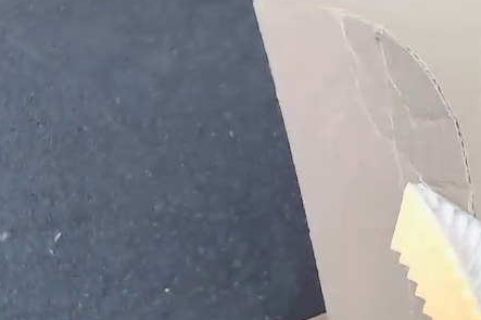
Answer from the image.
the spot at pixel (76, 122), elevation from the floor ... 0 cm.
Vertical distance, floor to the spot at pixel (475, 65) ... 10 cm.
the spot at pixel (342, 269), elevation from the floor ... 10 cm.
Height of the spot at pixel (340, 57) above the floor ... 11 cm.
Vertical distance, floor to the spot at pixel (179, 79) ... 0 cm.
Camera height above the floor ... 28 cm.
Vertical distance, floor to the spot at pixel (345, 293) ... 9 cm.
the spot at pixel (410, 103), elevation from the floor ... 10 cm.
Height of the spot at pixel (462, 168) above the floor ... 10 cm.
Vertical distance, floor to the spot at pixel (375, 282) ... 9 cm.
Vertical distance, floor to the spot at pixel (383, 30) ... 10 cm.
